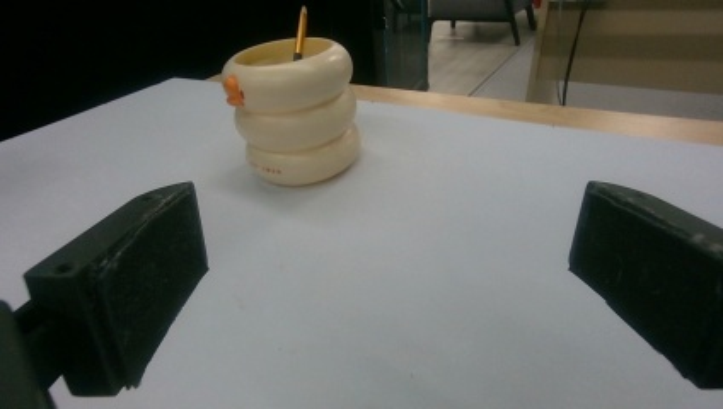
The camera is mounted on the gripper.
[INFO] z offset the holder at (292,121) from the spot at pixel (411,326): 0.08 m
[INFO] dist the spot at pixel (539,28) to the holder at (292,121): 1.40 m
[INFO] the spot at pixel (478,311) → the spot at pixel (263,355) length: 0.11 m
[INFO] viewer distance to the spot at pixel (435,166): 0.32 m
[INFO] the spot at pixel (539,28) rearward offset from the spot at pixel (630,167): 1.06 m
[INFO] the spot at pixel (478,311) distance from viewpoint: 0.19 m
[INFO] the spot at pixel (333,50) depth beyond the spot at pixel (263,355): 0.09 m
